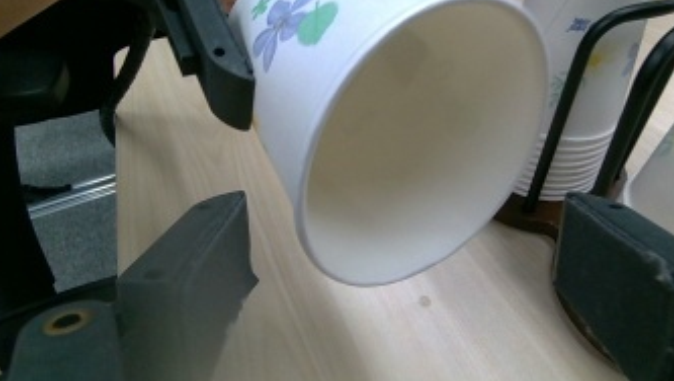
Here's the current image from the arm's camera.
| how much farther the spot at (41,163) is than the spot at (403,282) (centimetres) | 112.1 |
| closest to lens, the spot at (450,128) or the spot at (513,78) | spot at (513,78) |
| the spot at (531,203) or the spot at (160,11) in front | spot at (160,11) |
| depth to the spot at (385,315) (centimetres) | 22.5 |
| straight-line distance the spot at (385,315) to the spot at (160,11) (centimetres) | 16.8 |
